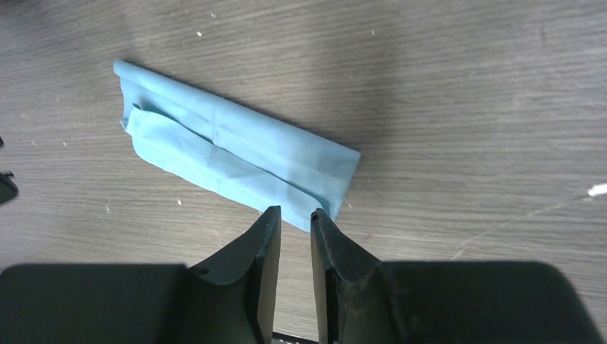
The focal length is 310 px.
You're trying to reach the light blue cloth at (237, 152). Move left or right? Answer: I'm going with left.
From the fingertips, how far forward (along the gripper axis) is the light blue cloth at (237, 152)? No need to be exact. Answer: Close to 0.03 m.
